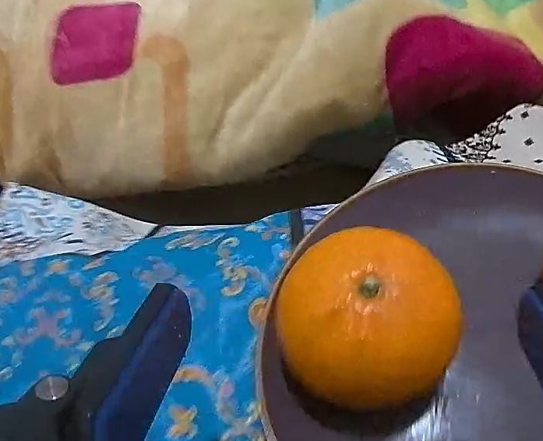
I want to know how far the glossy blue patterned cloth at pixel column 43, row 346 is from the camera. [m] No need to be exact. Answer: Roughly 0.21 m.
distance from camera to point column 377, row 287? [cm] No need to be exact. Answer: Roughly 15 cm.
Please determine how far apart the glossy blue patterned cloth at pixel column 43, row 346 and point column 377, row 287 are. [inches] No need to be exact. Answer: Roughly 7 in.
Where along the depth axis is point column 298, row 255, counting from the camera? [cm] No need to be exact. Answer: Roughly 21 cm.
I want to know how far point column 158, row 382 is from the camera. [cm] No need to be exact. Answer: Roughly 10 cm.
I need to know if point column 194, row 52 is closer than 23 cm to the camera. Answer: No.
